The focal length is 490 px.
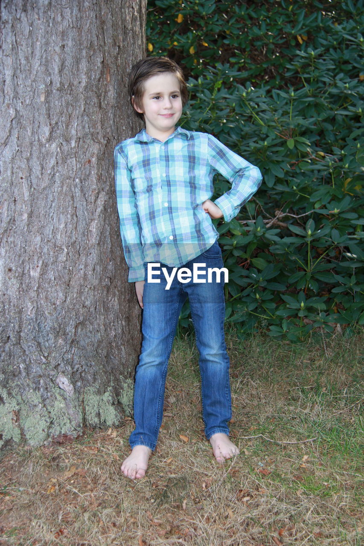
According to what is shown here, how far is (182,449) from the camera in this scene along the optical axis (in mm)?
2248

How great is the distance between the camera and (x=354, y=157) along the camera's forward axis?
304cm

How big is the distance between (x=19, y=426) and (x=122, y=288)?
77 cm

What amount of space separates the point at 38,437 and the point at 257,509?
1.00 m

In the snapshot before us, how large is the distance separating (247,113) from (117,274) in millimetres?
1656

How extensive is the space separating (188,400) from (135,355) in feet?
1.33

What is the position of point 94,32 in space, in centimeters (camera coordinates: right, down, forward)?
(-37, -102, 210)

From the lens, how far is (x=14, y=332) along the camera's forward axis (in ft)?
7.08

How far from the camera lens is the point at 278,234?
349cm

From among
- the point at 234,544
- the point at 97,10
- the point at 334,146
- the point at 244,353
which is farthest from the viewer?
the point at 334,146

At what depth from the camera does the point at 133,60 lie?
7.53ft

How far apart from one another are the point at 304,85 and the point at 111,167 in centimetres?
298

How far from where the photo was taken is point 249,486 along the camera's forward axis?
2.00 m

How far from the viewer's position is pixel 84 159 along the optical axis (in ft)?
7.06

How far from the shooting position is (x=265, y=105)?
10.3ft

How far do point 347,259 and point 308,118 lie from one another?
1.06 meters

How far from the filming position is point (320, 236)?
9.70 ft

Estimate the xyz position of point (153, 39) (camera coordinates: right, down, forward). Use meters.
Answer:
(-0.27, -2.20, 4.67)

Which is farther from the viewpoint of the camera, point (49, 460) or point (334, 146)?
point (334, 146)

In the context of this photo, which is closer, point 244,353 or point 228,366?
point 228,366

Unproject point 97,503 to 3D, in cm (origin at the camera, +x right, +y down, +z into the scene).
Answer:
(-33, 91, 194)

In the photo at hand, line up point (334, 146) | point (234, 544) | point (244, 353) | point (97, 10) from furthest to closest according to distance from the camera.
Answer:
1. point (334, 146)
2. point (244, 353)
3. point (97, 10)
4. point (234, 544)

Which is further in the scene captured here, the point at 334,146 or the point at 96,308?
the point at 334,146
